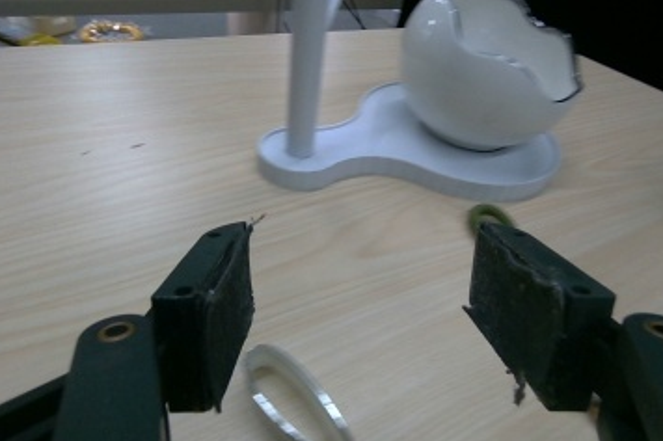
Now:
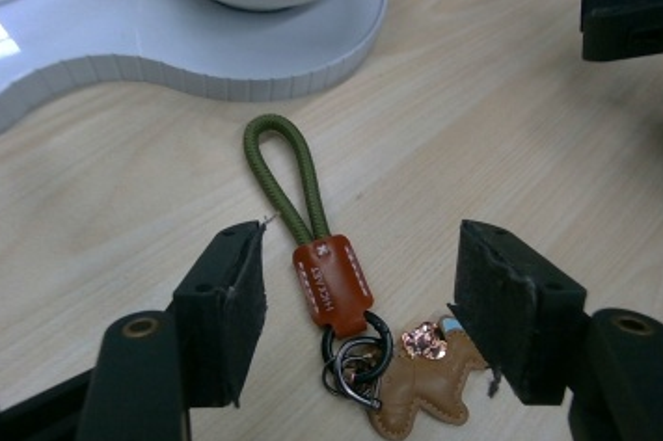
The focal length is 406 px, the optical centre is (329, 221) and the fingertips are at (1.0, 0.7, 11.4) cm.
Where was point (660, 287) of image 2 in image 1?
out of view
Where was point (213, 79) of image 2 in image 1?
[448, 179]
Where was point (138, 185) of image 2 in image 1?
[399, 230]
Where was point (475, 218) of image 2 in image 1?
[655, 305]
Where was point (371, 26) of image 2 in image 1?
[551, 168]
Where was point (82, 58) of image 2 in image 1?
[373, 157]
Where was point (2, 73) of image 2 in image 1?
[330, 158]
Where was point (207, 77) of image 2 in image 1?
[445, 177]
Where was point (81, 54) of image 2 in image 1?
[372, 155]
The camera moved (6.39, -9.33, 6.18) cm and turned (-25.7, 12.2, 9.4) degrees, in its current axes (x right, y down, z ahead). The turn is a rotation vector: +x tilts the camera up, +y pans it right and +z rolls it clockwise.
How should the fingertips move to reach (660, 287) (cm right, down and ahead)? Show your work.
Same point in image 1: out of view, so can't triangulate
Depth: about 20.7 cm
Right of the camera: about 17.1 cm
Down from the camera: about 3.4 cm
From the fingertips = (right, down, depth) - fingertips = (17.1, 3.4, 20.7) - (1.0, 0.7, 11.4) = (16.1, 2.7, 9.3) cm
Is that point where the fingertips would close? no
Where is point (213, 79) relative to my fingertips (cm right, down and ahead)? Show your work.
Same point in image 1: (448, 179)
Lens distortion: small
Without the rotation = (448, 179) rotated by (25.7, -12.2, -9.4) degrees = (344, -38)
Disparity in x = 344 - 213 = 131 px
Pixels from centre = 344 - 329 = 15 px
Depth = (focal length * move right - pixels from centre * move ahead) / disparity = (406 * 6.39 - 15 * 6.18) / 131 = (2594.34 - 92.7) / 131 = 2501.64 / 131 = 19.1 cm
Right of the camera = (x - centre x) * depth / focal length = (213 - 329) * 19.1 / 406 = -5.5 cm
Down from the camera = (y - centre y) * depth / focal length = (79 - 221) * 19.1 / 406 = -6.7 cm
From the fingertips = (right, down, depth) - fingertips = (-5.5, -6.7, 19.1) - (1.0, 0.7, 11.4) = (-6.5, -7.4, 7.7) cm
Is that point where the fingertips would close? no
